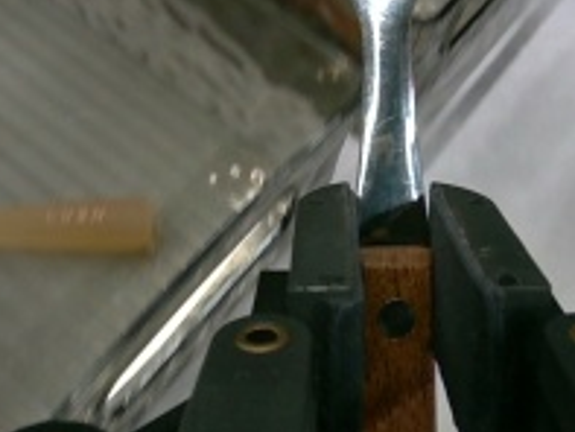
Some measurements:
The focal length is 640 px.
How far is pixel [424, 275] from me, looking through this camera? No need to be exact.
0.09 metres
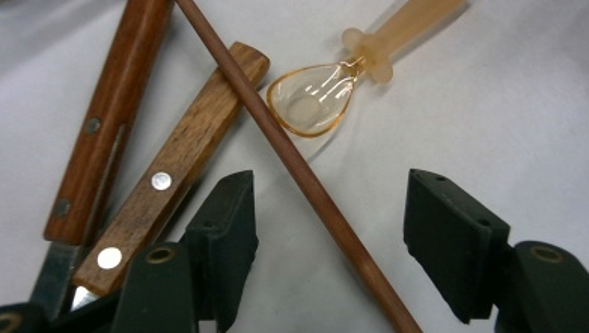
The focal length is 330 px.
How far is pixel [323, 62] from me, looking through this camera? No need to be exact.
0.14 metres
